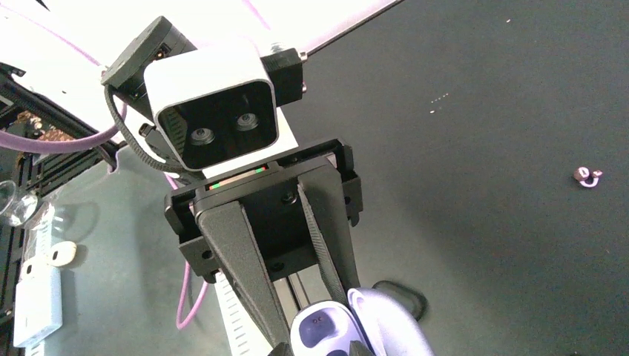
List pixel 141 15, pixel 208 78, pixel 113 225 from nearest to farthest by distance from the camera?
pixel 208 78, pixel 141 15, pixel 113 225

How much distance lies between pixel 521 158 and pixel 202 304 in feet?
1.686

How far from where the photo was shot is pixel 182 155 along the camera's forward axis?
0.123 meters

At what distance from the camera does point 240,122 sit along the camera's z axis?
12.1cm

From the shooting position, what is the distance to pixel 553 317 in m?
0.353

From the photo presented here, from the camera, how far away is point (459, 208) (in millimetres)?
439

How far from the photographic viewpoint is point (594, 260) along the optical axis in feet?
1.196

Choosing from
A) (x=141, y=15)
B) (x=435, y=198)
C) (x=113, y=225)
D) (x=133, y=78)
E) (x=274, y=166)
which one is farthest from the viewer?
(x=113, y=225)

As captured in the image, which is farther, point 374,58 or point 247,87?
point 374,58

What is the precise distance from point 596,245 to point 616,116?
7.42 inches

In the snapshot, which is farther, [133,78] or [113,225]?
[113,225]

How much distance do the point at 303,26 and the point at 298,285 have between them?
1.732ft

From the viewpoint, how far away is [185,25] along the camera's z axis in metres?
0.600

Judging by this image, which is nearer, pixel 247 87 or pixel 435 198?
pixel 247 87

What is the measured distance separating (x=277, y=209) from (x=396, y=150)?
38.8cm

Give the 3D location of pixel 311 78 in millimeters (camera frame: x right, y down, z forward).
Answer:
(2, -201, 646)

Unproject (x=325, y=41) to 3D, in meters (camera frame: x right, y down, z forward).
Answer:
(0.035, -0.314, 0.730)

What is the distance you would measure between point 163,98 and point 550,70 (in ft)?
1.928

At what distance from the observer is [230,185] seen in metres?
0.153

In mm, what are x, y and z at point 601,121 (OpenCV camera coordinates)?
(397, -79, 433)

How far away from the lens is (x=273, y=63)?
0.121 metres

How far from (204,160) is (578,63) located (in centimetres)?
59.4

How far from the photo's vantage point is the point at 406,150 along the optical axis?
1.660 ft
